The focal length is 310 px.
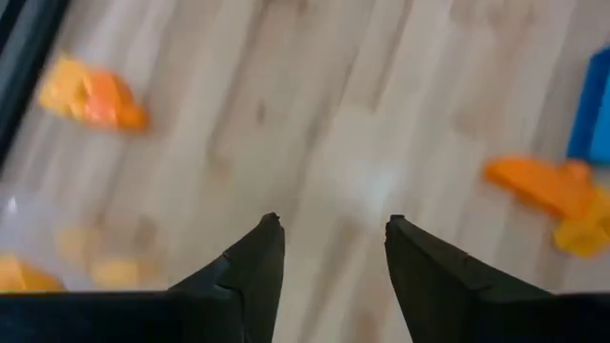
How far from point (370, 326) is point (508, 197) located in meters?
0.21

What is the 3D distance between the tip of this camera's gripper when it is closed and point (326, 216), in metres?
0.25

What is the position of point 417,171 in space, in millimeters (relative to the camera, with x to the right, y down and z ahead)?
(126, -3, 353)

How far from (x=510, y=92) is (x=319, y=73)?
0.729ft

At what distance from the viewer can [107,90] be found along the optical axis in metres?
0.34

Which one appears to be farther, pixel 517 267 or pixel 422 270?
pixel 517 267

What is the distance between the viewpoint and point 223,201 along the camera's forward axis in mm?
361

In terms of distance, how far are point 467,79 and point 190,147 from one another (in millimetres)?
336

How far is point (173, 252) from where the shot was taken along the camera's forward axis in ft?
1.18

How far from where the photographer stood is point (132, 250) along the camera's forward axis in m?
0.36

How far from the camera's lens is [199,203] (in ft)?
1.19

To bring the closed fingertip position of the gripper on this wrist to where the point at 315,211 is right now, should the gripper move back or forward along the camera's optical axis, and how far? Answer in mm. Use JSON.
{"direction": "forward", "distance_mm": 245}

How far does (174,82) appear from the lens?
37.3 centimetres

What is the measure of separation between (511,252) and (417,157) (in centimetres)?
14.8

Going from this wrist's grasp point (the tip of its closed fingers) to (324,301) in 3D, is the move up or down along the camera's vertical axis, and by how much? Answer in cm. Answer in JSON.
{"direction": "down", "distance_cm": 12.4}

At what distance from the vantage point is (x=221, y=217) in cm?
35.9

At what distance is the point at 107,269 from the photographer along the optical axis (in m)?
0.33

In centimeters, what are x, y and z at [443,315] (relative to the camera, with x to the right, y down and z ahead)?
(3.0, 3.2, 6.9)

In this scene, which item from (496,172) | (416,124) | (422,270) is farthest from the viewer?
(416,124)

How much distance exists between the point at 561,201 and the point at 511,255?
0.252 feet

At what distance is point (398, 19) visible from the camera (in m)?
0.37

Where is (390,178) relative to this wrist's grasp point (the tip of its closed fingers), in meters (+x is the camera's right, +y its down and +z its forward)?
(0.084, -0.014, 0.244)

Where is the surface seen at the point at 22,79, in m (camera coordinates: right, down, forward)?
(-0.343, -0.114, 0.368)

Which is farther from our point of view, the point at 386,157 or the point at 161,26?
the point at 161,26

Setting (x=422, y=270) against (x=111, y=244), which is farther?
(x=111, y=244)

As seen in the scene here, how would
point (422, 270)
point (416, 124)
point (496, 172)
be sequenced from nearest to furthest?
1. point (422, 270)
2. point (496, 172)
3. point (416, 124)

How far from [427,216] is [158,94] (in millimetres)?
349
